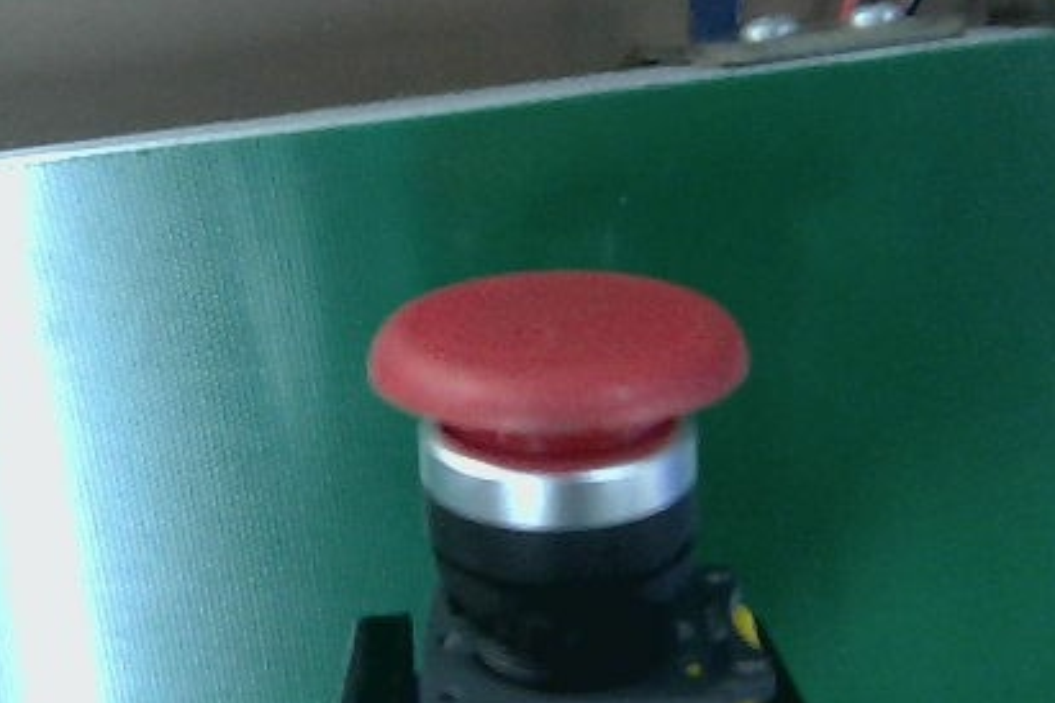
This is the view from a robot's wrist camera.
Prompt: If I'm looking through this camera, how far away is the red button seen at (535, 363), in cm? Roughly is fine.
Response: 13 cm or so.

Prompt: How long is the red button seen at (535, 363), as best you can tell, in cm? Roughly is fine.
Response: I'd guess 4 cm.

